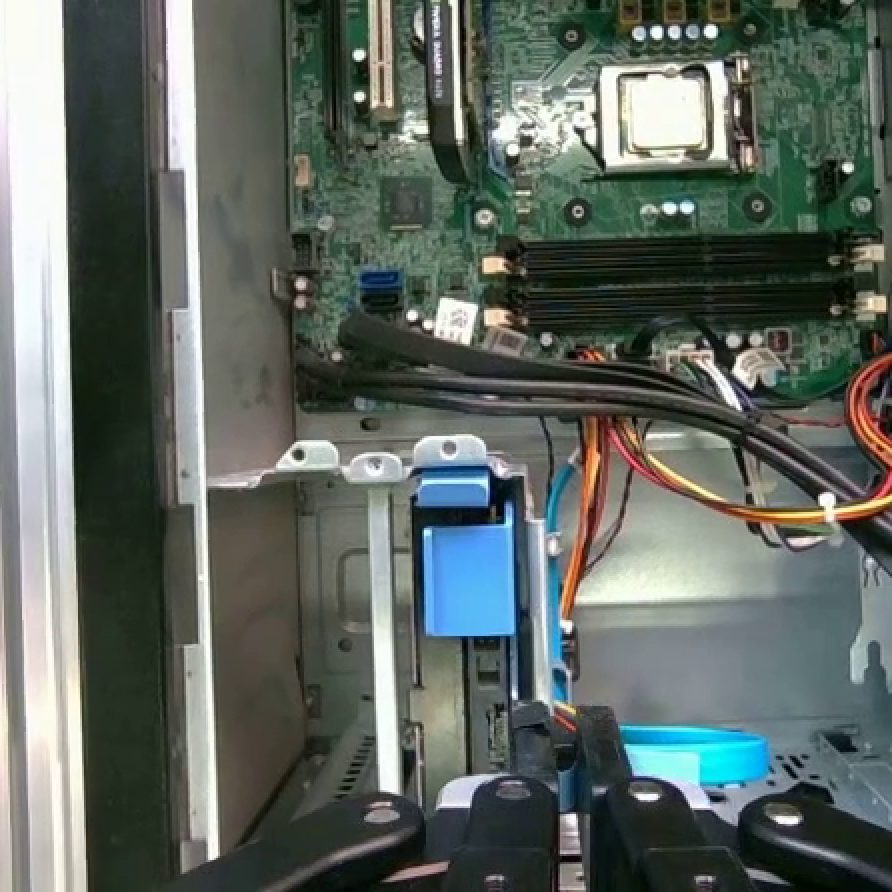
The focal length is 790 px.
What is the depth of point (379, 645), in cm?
19.1
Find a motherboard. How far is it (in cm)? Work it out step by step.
Pixel: (569, 141)
Edge pixels: (293, 162), (873, 162)
Apparent size = 873 - 293 = 580 px
Real size ~ 24.3 cm
Depth = focal length * real size / apparent size = 790 * 24.3 / 580 = 33.1 cm
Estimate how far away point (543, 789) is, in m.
0.116
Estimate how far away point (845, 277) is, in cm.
31.9
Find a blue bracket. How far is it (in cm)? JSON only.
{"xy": [467, 561], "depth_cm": 18.7}
